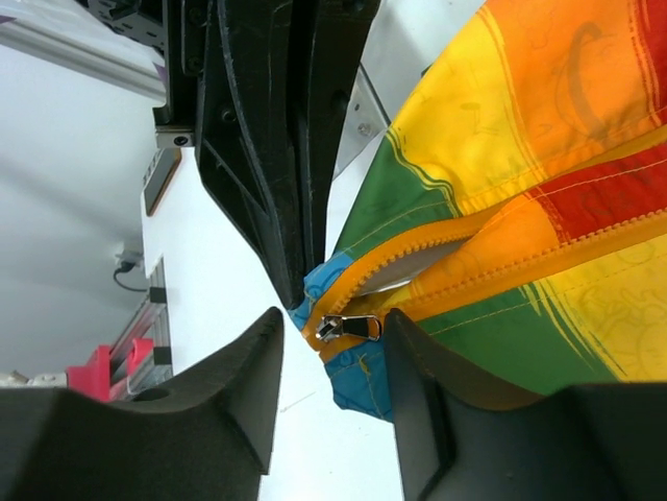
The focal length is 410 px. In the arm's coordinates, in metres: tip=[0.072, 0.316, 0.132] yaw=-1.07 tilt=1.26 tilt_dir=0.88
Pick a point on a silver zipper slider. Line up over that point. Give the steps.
Silver zipper slider: pixel (350, 327)
Spot straight below the gripper: (333, 317)
Offset right in the picture: about 0.008 m
Offset up in the picture: about -0.004 m
Picture right, in the arm's axes = (cos(yaw), sin(yaw)) = (cos(-1.07), sin(-1.07)) = (0.480, -0.877)
Picture up, in the arm's axes = (-sin(yaw), cos(yaw)) = (0.877, 0.480)
Move = offset right * picture right + offset up * picture up = 0.008 * (0.480, -0.877) + (-0.004) * (0.877, 0.480) = (0.000, -0.009) m
Target = tip + move = (0.072, 0.316) + (0.000, -0.009) = (0.072, 0.307) m
Distance to move = sqrt(0.000^2 + (-0.009)^2) = 0.009 m
Lined up before the move (within 0.02 m)? 0.009 < 0.02, so yes
